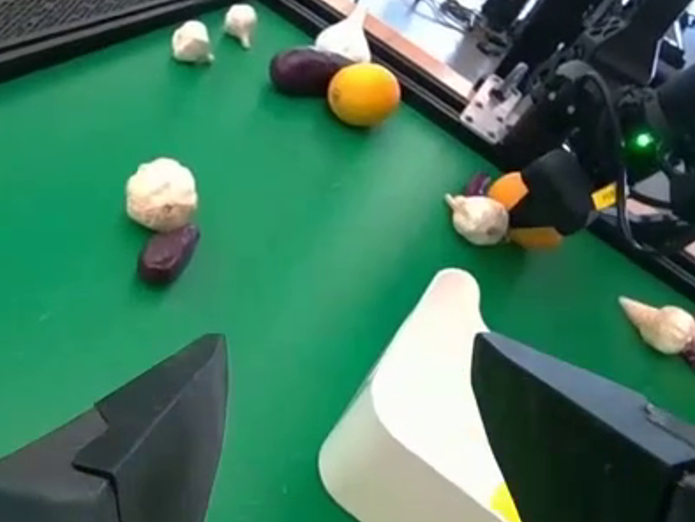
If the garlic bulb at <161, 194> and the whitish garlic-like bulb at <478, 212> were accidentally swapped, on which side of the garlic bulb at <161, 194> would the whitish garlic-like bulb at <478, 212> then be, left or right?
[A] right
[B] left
[B] left
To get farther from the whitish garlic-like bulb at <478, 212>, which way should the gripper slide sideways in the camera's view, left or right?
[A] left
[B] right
[A] left
